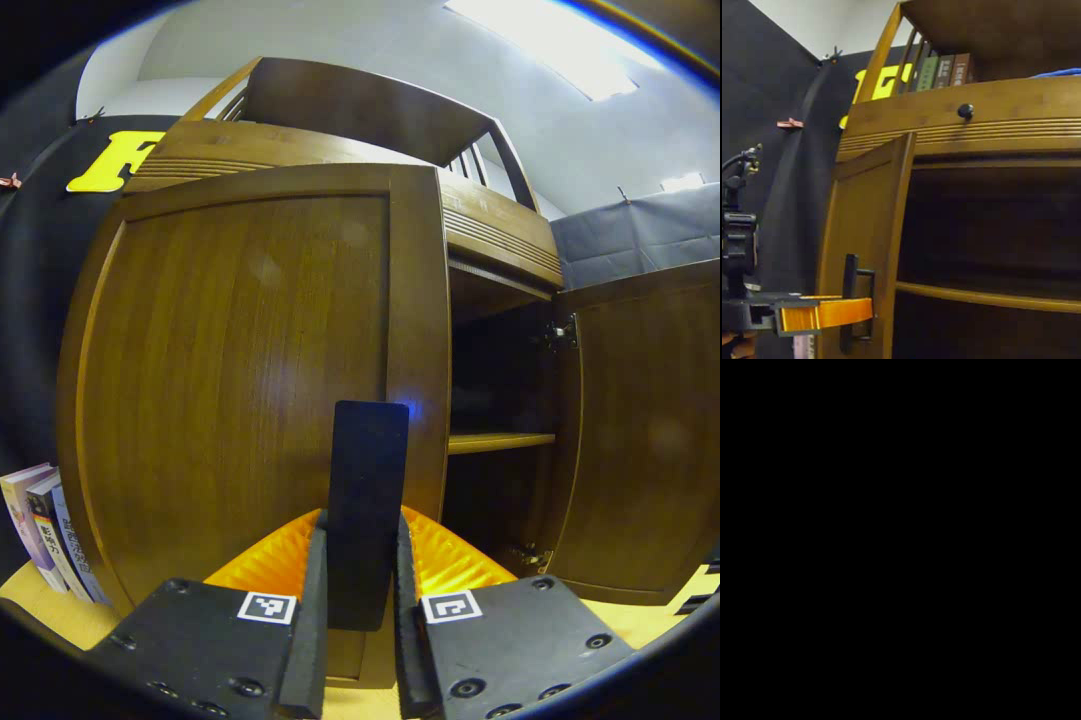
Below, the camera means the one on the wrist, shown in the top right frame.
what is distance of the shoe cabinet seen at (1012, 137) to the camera 0.469 m
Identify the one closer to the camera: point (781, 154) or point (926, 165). Point (926, 165)
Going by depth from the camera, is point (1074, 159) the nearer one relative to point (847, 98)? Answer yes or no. Yes
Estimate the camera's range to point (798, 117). 1.367 m
